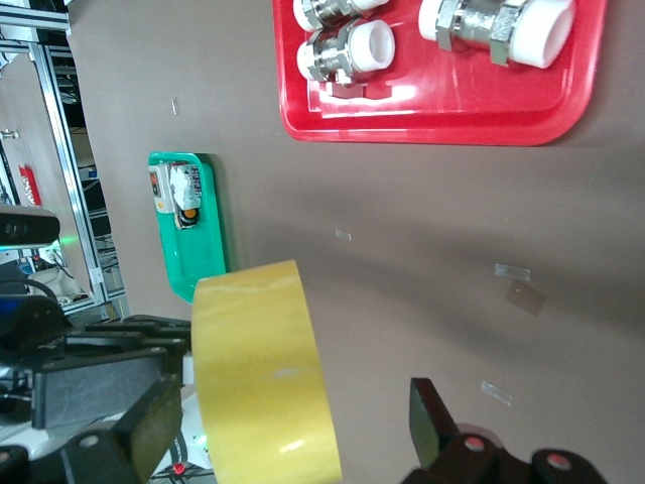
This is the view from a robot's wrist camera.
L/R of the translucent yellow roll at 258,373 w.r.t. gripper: Left
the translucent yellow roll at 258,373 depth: 149mm
